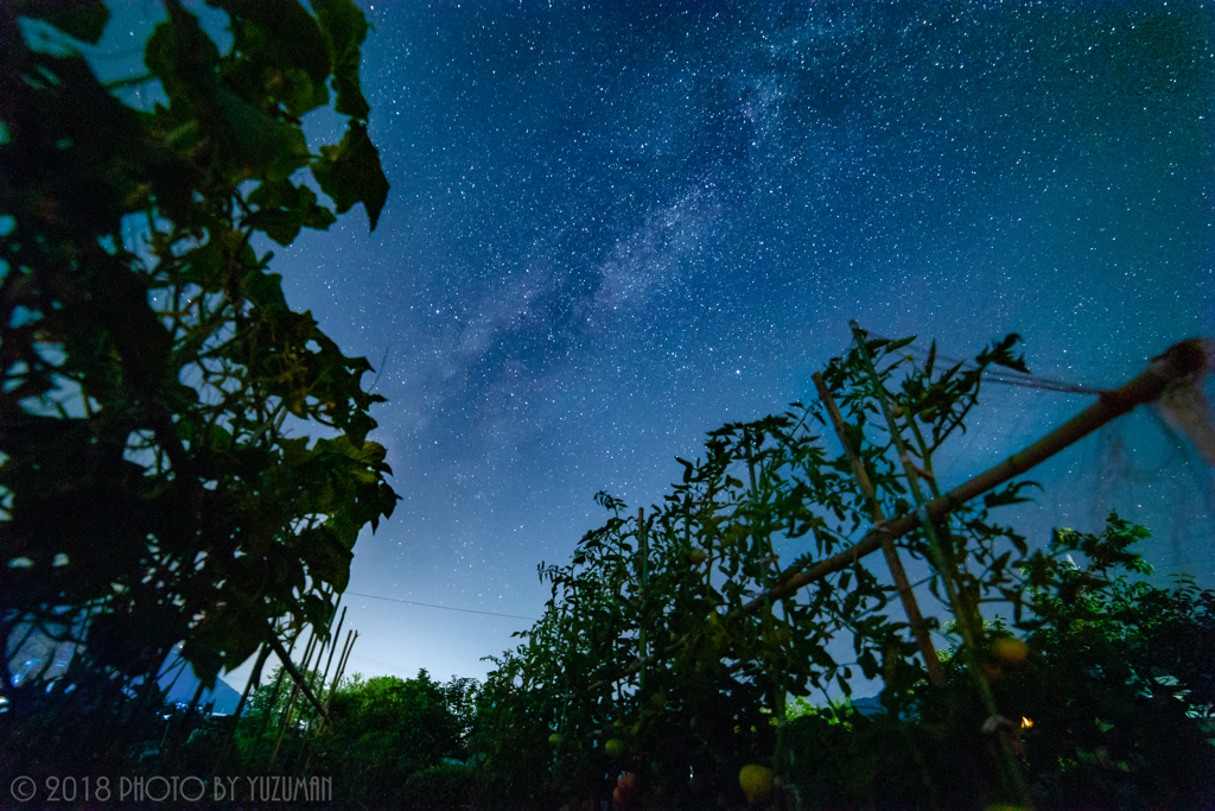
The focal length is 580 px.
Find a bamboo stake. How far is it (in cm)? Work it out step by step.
Position in the image: (984, 480)
Endpoints: (629, 670), (1203, 354)
Size in pixels = √((1203 - 629)² + (670 - 354)²) = 655 px
Real size ≈ 130.0 cm
Depth = focal length × real size / size in pixels = 580 × 130.0 / 655 = 115.1 cm
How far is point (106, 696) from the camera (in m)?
1.282
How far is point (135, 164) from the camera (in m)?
1.037
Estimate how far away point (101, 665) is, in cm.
127.9
